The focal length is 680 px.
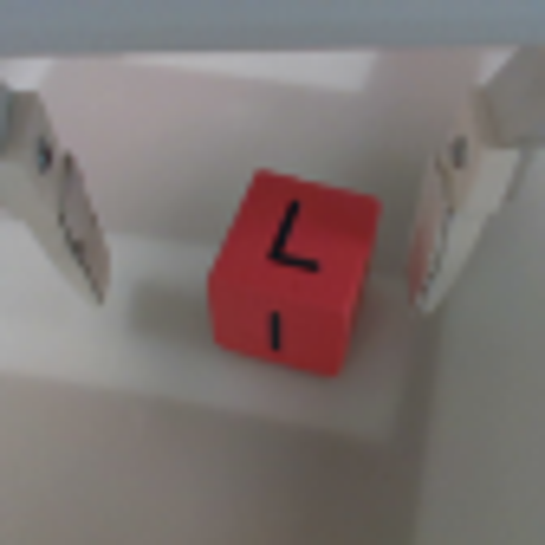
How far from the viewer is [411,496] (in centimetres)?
16.1

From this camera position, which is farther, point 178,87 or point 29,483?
point 178,87

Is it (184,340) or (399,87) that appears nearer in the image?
(184,340)

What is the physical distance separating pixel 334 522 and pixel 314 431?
2.2 cm

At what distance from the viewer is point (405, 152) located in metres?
0.220

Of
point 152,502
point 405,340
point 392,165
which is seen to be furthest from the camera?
point 392,165

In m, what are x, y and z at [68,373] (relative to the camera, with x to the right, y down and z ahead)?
(-0.056, 0.027, 0.183)

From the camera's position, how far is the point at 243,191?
214 mm

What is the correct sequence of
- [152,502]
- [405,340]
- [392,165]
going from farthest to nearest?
1. [392,165]
2. [405,340]
3. [152,502]

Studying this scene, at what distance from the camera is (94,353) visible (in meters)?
0.186

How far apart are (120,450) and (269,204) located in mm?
72

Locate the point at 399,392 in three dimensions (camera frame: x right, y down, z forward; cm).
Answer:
(3.1, 3.1, 17.6)

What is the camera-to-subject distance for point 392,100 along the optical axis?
233 millimetres

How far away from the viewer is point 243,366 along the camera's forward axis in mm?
182

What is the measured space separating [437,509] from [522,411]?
3.3 cm

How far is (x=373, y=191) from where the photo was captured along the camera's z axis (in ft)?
0.694

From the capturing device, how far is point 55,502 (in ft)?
0.540

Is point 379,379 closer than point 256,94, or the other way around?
point 379,379

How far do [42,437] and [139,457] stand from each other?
1.02 inches

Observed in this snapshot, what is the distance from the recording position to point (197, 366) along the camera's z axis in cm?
18.3

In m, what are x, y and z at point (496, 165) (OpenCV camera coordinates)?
(0.043, -0.021, 0.136)
